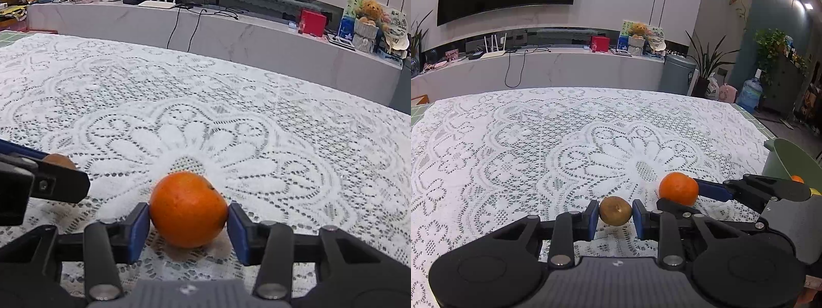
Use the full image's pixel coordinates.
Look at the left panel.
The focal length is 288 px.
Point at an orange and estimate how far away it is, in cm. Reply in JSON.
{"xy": [189, 214], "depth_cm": 13.3}
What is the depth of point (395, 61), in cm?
124.4
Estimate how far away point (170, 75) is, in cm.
38.4
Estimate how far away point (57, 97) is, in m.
0.303
